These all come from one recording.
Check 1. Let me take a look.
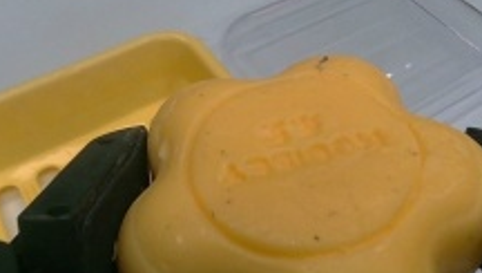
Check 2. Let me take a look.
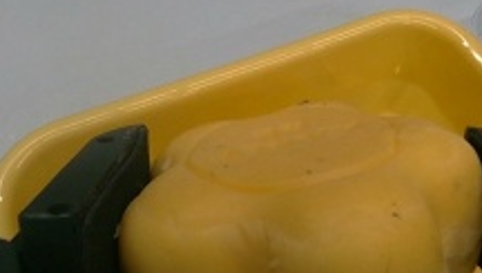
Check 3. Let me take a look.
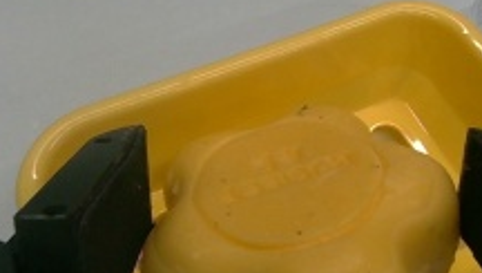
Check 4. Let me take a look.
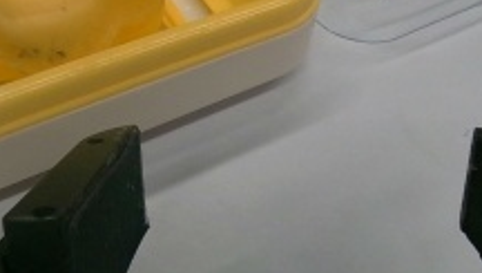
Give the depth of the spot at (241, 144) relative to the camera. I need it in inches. 5.8 in.
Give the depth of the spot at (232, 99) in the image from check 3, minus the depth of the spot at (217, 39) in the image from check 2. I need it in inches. -1.7 in.
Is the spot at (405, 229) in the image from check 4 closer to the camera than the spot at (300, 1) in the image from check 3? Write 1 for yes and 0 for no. 1
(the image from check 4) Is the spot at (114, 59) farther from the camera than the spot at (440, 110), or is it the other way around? The spot at (440, 110).
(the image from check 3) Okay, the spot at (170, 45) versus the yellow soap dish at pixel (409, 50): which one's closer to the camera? The yellow soap dish at pixel (409, 50).
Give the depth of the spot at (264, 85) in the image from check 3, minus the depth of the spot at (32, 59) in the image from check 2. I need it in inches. -1.6 in.
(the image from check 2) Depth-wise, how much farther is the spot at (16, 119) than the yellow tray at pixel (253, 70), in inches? 1.5 in.
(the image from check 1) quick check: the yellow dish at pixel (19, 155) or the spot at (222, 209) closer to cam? The spot at (222, 209).
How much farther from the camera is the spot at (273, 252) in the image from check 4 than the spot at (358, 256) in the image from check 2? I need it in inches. 2.7 in.
